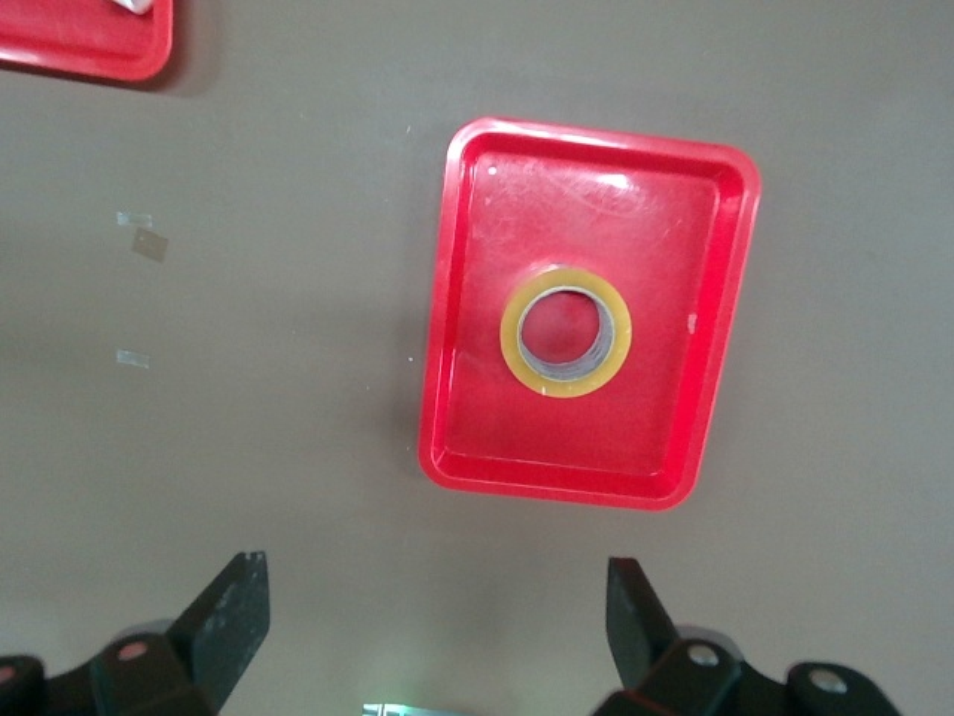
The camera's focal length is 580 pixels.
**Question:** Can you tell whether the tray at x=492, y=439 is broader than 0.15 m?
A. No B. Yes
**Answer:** B

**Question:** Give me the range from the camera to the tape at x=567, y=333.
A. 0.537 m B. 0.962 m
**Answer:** A

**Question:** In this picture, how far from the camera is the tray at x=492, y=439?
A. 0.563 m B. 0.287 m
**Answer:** A

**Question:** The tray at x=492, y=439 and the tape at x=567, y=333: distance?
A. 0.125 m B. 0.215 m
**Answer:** A

